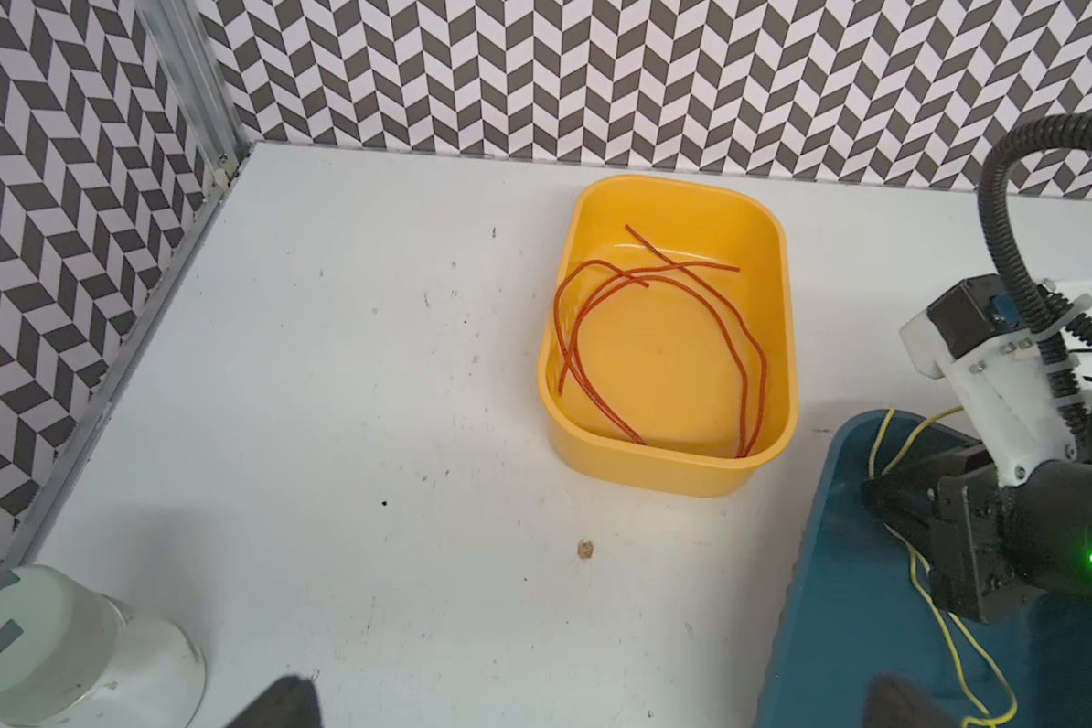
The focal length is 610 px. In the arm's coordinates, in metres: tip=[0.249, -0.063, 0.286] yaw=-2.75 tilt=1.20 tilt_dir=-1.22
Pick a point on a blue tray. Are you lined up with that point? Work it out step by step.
Blue tray: at (829, 709)
Going straight down, the gripper lands: below the image
Error right in the image ≈ 0.178 m
Error up in the image ≈ 0.068 m
Image right, in the arm's axes = (cos(yaw), sin(yaw)) = (cos(-2.75), sin(-2.75)) = (-0.924, -0.382)
Image up, in the arm's axes = (-sin(yaw), cos(yaw)) = (0.382, -0.924)
Move = error right · image right + error up · image up = 0.178 · (-0.924, -0.382) + 0.068 · (0.382, -0.924) = (-0.138, -0.131) m
Goal = tip + move = (0.249, -0.063) + (-0.138, -0.131) = (0.111, -0.194) m
Distance to move = √((-0.138)² + (-0.131)²) = 0.190 m
Lined up (within 0.02 m)? 0.190 ≥ 0.02, so no
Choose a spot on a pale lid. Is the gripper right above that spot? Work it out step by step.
Pale lid: at (30, 650)
Going straight down, the gripper lands: below the image
Error right in the image ≈ -0.205 m
Error up in the image ≈ 0.061 m
Image right, in the arm's axes = (cos(yaw), sin(yaw)) = (cos(-2.75), sin(-2.75)) = (-0.924, -0.382)
Image up, in the arm's axes = (-sin(yaw), cos(yaw)) = (0.382, -0.924)
Move = error right · image right + error up · image up = -0.205 · (-0.924, -0.382) + 0.061 · (0.382, -0.924) = (0.213, 0.022) m
Goal = tip + move = (0.249, -0.063) + (0.213, 0.022) = (0.462, -0.041) m
Distance to move = √(0.213² + 0.022²) = 0.214 m
Lined up (within 0.02 m)? 0.214 ≥ 0.02, so no
